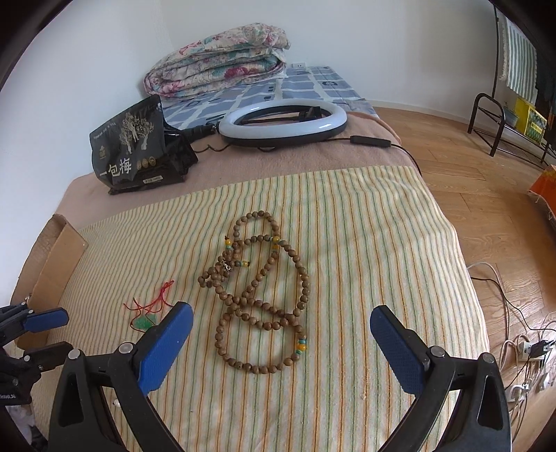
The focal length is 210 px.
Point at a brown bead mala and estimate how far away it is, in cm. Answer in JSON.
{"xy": [225, 267], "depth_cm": 17.9}
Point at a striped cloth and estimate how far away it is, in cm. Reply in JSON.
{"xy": [371, 236], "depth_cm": 19.2}
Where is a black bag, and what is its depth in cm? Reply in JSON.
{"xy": [138, 153], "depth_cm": 28.1}
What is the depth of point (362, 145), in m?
0.30
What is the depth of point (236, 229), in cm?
21.7
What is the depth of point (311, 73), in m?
0.85
